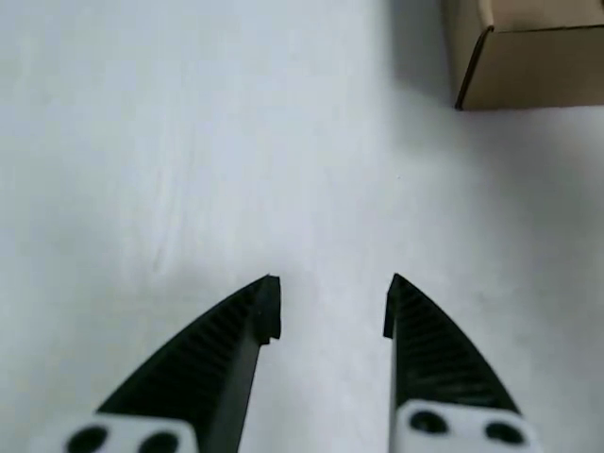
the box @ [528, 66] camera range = 0.177 m
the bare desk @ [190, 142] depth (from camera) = 0.218 m
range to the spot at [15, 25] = 0.268 m
